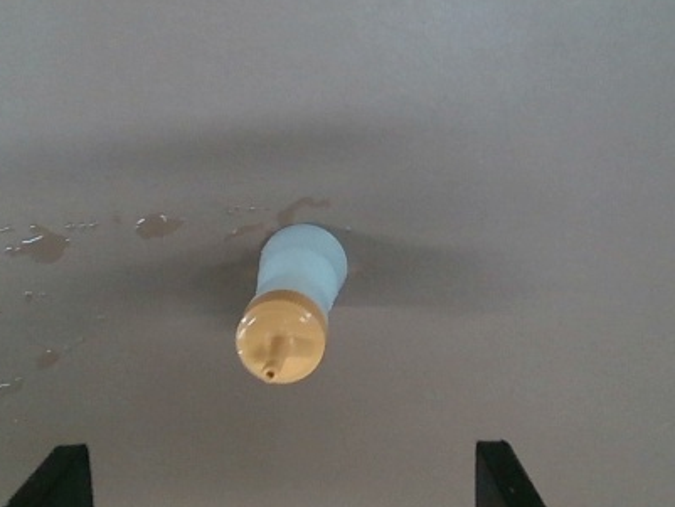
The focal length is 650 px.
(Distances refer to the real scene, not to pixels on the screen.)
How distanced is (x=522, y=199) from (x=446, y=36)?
0.142 metres

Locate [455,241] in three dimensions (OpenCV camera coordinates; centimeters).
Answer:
(9.5, -1.0, 53.1)

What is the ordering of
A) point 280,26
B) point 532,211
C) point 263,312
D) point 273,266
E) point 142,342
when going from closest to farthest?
point 263,312 < point 273,266 < point 280,26 < point 532,211 < point 142,342

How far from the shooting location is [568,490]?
23.21 inches

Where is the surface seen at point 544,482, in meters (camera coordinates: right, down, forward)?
(0.183, 0.201, 0.588)

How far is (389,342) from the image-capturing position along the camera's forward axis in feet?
1.832

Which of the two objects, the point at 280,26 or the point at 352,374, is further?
the point at 352,374

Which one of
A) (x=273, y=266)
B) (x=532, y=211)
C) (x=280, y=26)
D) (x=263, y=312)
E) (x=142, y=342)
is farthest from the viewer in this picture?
(x=142, y=342)

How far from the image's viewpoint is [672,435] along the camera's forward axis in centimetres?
57.0

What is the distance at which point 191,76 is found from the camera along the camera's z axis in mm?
504

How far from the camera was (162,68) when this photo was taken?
0.503 m

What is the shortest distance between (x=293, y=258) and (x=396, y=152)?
0.408 ft

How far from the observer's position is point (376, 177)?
0.520m

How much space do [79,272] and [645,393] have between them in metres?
0.491

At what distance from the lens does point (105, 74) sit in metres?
0.506

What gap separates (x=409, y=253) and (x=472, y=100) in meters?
0.132

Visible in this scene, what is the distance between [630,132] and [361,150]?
0.686 ft

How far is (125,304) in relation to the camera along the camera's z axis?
0.558 meters

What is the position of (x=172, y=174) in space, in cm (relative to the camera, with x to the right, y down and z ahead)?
(-13.4, -6.5, 52.6)

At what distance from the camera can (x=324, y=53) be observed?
49.5 centimetres

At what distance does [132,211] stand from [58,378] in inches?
6.73

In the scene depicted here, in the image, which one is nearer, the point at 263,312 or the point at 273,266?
the point at 263,312

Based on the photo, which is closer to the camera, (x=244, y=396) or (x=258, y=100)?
(x=258, y=100)
